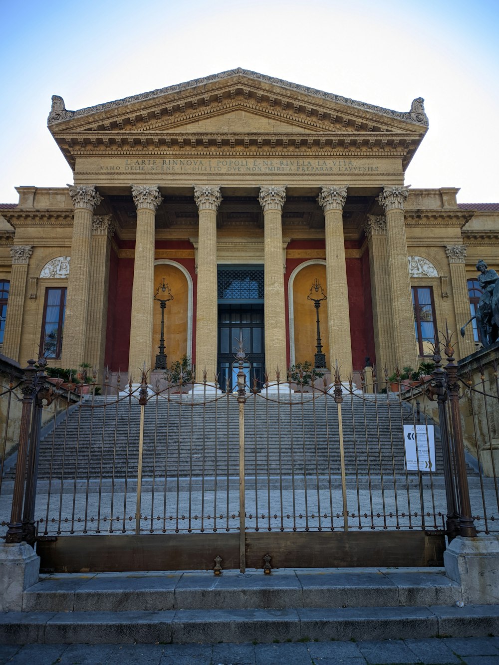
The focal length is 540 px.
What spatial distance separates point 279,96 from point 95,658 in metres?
22.6

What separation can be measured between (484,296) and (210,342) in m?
10.7

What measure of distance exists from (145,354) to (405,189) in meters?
12.8

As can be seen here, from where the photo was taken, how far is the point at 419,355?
990 inches

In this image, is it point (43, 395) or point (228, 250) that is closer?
point (43, 395)

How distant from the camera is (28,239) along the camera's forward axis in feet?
87.8

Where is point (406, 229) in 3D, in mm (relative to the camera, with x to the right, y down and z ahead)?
(7964, -5225, 27156)

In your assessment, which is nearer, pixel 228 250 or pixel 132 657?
pixel 132 657

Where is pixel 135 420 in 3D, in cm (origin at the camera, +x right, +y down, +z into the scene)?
(-332, 257, 1570)

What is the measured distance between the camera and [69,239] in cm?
2661

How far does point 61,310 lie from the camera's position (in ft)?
85.8

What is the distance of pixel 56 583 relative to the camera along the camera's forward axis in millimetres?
5414

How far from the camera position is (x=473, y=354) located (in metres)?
12.9

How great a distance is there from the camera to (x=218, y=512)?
847cm

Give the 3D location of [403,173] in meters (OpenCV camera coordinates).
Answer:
(6.59, -6.79, 22.98)

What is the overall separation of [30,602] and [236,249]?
22974 mm

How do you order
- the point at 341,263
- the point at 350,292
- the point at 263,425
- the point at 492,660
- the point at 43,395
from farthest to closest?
the point at 350,292
the point at 341,263
the point at 263,425
the point at 43,395
the point at 492,660

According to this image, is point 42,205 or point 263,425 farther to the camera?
point 42,205

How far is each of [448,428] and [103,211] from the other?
21.1 metres

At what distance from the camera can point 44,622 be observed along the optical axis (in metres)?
4.75

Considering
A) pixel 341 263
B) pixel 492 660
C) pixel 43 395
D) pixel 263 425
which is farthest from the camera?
pixel 341 263

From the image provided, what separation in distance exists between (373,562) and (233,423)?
9.44 metres

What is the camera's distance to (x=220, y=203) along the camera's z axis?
911 inches
